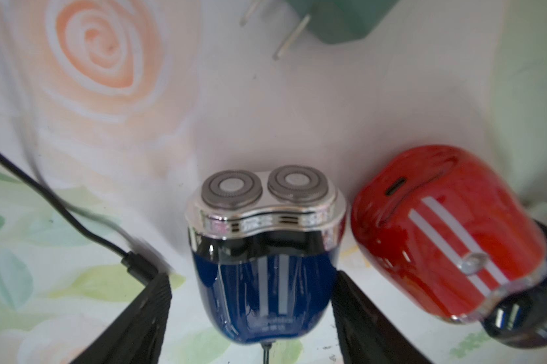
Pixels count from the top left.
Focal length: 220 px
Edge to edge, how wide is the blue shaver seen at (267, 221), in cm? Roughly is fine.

~5 cm.

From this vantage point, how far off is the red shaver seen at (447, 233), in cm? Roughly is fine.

~8 cm.

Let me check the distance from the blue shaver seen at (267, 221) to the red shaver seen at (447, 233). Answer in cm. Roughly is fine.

~7 cm.

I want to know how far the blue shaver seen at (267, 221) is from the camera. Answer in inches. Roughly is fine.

~3 in.

